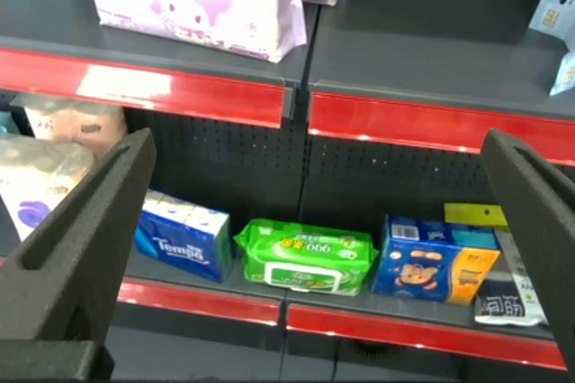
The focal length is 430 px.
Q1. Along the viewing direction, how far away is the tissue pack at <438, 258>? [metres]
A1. About 0.608 m.

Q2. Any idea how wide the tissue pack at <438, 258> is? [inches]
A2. About 6.2 in.

